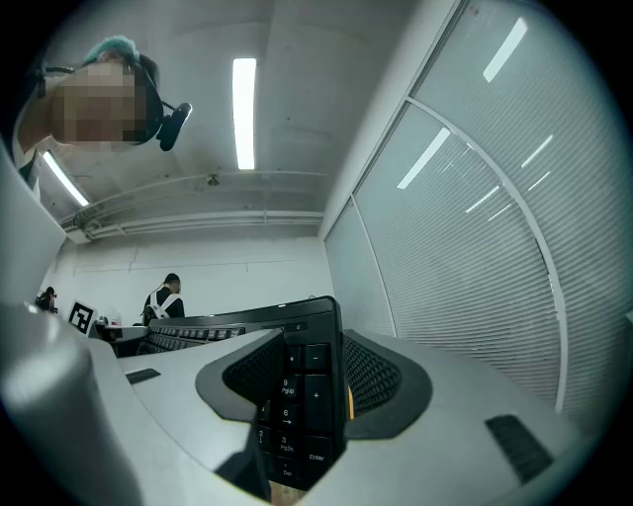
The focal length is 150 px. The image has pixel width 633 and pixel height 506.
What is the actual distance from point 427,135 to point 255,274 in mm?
1682

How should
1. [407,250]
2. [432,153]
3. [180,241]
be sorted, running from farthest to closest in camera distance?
[180,241] → [407,250] → [432,153]

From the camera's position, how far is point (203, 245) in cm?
140.9

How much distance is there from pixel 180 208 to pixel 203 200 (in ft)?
0.977

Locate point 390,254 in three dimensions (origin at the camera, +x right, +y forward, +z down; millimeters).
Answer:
(355, 680, 11)

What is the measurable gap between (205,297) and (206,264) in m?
0.351

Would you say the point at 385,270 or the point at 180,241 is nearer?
the point at 385,270

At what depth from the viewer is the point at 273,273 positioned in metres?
1.575

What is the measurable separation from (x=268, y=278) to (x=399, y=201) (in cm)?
139.6

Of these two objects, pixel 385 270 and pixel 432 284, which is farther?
pixel 385 270

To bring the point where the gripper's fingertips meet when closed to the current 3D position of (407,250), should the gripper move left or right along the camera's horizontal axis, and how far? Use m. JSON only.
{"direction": "right", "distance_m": 0.398}

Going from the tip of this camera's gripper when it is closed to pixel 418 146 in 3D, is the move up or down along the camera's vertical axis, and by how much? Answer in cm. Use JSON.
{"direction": "up", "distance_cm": 44.7}

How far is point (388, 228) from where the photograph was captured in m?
0.670

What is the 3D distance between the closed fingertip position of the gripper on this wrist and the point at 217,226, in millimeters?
1843

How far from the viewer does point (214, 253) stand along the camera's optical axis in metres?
1.433

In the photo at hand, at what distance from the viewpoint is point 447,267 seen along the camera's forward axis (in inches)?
17.11

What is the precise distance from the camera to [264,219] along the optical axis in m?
1.694

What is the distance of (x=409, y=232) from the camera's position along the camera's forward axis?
55.9cm

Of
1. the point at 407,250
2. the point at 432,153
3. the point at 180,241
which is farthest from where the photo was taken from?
the point at 180,241

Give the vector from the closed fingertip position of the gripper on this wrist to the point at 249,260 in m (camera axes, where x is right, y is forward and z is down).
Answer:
(-0.723, 1.439, 0.037)

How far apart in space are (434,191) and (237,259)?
1.691 meters

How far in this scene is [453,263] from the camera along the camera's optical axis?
0.414m

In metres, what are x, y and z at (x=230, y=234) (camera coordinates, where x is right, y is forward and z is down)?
(-0.972, 1.552, -0.198)

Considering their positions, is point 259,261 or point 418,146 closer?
point 418,146

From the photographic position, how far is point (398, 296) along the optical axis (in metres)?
0.659

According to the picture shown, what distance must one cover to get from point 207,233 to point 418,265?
1.903 meters

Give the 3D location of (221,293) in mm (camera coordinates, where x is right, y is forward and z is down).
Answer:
(-979, 1351, 419)
